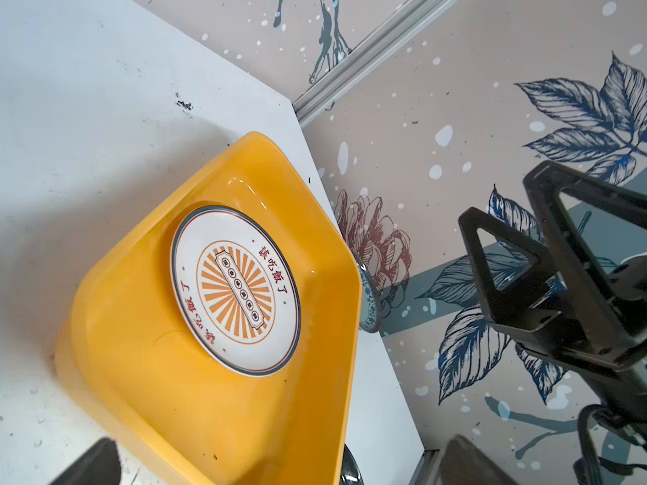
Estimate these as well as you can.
Robot, is the yellow plastic bin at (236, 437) under 200 millimeters from your finger tips?
(A) No
(B) Yes
Answer: (A) No
